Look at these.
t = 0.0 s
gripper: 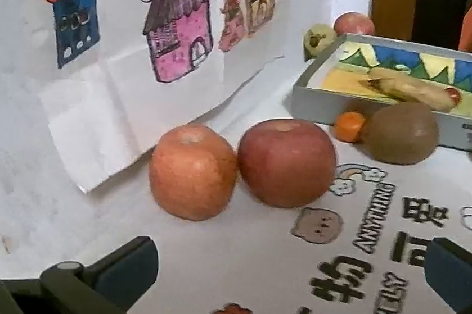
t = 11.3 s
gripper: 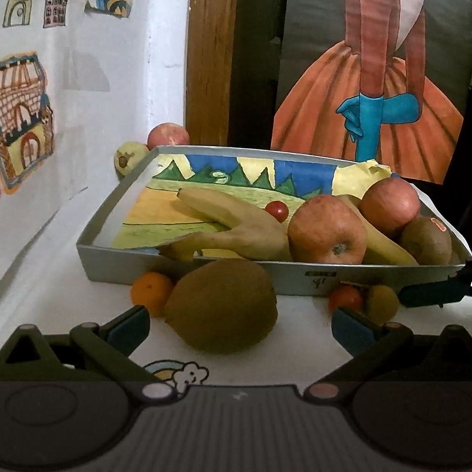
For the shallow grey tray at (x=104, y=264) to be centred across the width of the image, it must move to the right.
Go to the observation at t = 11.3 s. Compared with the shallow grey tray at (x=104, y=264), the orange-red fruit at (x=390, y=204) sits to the right in the photo.
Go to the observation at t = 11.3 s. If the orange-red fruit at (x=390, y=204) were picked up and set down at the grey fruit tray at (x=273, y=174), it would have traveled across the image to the left.
